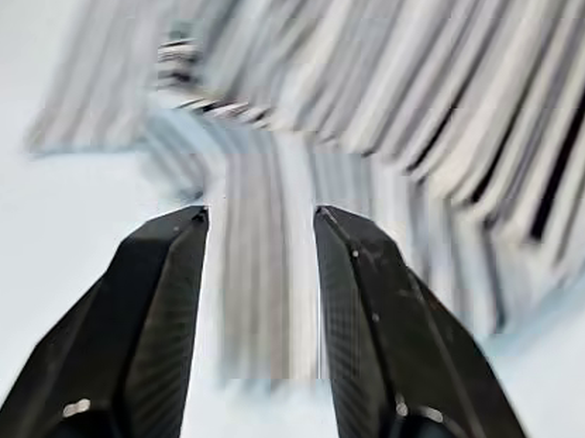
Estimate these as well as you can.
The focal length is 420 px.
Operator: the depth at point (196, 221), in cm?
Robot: 9
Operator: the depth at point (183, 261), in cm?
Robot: 8
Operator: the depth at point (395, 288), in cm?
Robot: 7
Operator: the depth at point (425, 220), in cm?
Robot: 16
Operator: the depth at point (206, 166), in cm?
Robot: 22
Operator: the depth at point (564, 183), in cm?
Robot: 14
